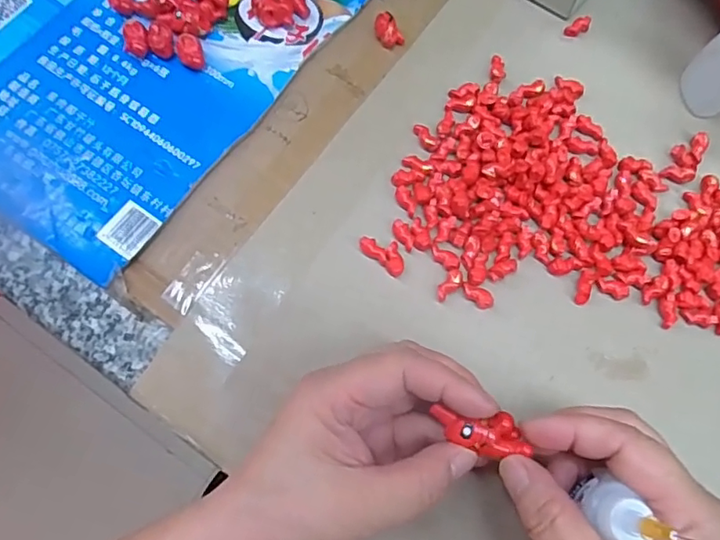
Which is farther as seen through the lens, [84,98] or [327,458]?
[84,98]

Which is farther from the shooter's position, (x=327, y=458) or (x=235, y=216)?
(x=235, y=216)

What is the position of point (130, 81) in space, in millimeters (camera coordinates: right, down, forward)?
(-135, -111, 336)

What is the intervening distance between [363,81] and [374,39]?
3.0cm

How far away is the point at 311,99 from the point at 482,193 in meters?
0.12

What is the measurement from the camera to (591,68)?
340 mm

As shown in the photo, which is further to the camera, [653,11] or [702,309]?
[653,11]

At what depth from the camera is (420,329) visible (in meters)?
0.29

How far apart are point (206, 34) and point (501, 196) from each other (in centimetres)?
20.1

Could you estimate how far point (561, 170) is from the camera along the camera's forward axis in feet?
1.02

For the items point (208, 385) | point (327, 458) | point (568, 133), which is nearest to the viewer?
point (327, 458)

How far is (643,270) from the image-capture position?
29.2 centimetres

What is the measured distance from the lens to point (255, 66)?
337mm

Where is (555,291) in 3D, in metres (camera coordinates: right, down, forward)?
(0.105, 0.012, 0.296)

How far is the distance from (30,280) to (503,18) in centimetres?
31.9

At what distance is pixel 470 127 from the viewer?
322mm

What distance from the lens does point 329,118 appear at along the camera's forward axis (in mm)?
330

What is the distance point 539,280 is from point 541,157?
0.07 m

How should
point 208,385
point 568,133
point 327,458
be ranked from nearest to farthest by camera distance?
point 327,458 < point 208,385 < point 568,133

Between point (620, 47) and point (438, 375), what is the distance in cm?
25.9

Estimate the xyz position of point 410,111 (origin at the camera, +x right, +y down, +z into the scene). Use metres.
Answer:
(0.030, -0.094, 0.332)

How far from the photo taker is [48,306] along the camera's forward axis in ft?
1.00

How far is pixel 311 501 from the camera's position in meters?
0.21
